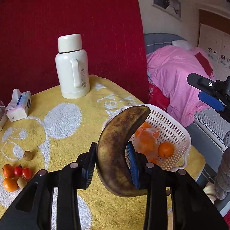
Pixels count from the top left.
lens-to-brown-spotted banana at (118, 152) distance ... 95mm
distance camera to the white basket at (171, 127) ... 241mm
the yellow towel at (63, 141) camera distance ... 256mm
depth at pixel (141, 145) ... 213mm
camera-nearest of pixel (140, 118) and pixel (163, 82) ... pixel (140, 118)
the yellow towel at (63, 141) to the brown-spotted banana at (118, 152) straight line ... 215mm
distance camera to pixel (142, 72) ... 1125mm
